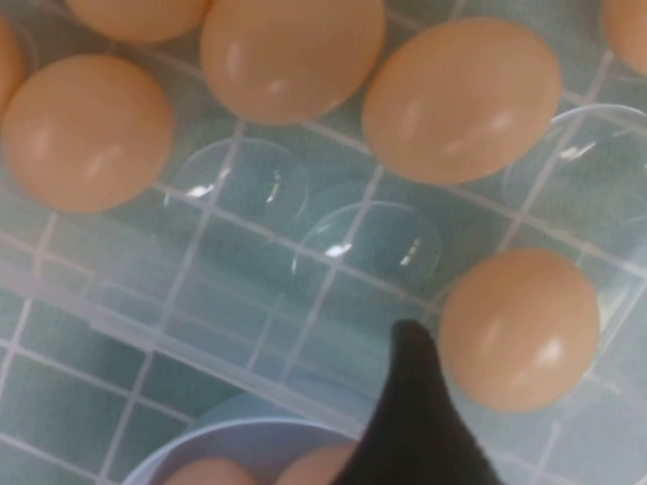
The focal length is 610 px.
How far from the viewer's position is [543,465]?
8.71 inches

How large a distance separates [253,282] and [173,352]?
0.041m

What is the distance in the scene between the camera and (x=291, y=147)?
20.1cm

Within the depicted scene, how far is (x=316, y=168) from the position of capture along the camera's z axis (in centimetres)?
20.2

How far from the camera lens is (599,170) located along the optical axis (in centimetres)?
19.3

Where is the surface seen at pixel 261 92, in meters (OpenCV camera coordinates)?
(-0.014, -0.040, 0.155)

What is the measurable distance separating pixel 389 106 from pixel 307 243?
0.212 feet

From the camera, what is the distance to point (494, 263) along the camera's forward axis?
175 mm

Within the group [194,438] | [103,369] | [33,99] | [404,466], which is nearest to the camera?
[404,466]

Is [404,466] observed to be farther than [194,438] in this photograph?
No

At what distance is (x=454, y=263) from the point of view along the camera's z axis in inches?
8.10

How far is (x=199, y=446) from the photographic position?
20.8 cm

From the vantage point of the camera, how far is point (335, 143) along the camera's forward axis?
0.199 meters

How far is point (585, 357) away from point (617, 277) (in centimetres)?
4.8

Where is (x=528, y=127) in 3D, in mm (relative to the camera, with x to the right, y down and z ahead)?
(54, -31, 156)

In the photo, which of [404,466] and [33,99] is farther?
[33,99]

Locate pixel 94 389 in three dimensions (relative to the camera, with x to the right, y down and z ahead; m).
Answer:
(-0.083, 0.053, 0.232)

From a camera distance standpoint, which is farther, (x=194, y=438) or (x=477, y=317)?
(x=194, y=438)

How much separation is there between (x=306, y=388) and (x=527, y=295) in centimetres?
8.8

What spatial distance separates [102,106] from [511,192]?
126mm

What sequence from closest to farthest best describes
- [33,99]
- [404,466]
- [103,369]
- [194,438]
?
[404,466], [33,99], [194,438], [103,369]

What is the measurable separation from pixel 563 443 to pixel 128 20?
197 millimetres

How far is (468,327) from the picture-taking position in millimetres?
173
